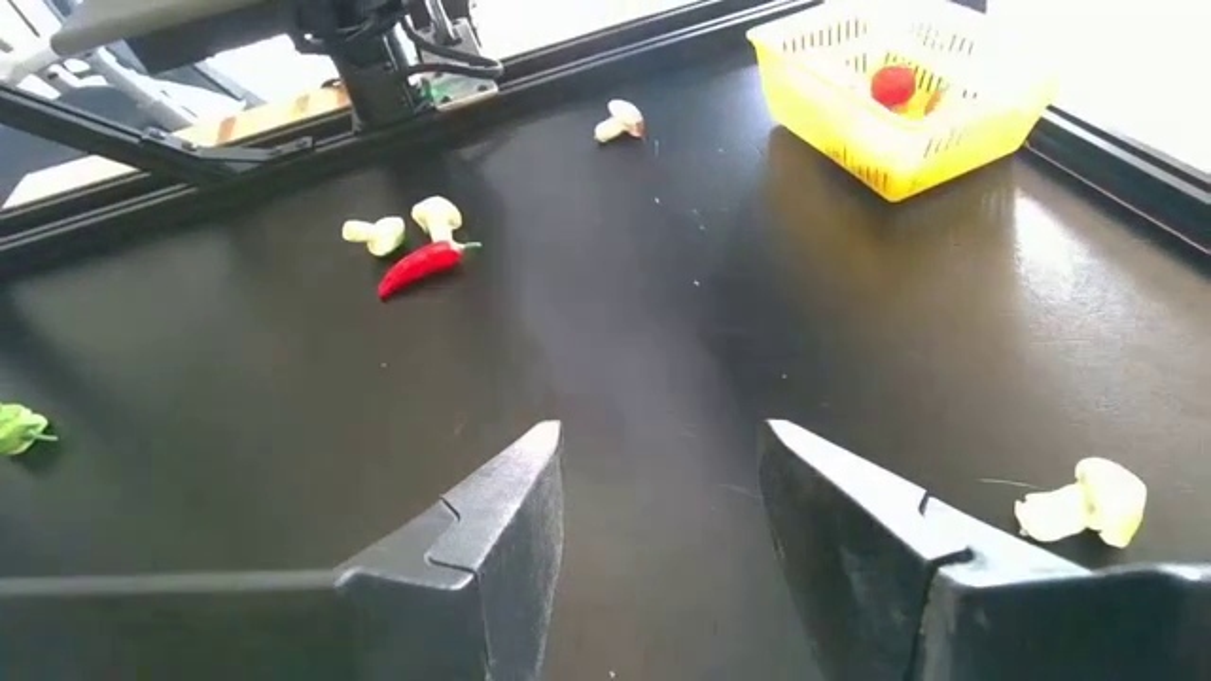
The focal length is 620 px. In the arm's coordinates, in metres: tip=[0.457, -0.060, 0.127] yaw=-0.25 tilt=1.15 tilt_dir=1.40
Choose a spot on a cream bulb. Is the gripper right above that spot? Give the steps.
Cream bulb: pixel (1083, 506)
Where the gripper would land: (716, 676)
Error right in the image ≈ 0.129 m
Error up in the image ≈ 0.042 m
Image right, in the arm's axes = (cos(yaw), sin(yaw)) = (cos(-0.25), sin(-0.25)) = (0.969, -0.247)
Image up, in the arm's axes = (-sin(yaw), cos(yaw)) = (0.247, 0.969)
Move = error right · image right + error up · image up = 0.129 · (0.969, -0.247) + 0.042 · (0.247, 0.969) = (0.135, 0.009) m
New position = tip + move = (0.457, -0.060) + (0.135, 0.009) = (0.592, -0.051) m
Length of the move = √(0.135² + 0.009²) = 0.135 m
Lined up (within 0.02 m)? 0.135 ≥ 0.02, so no
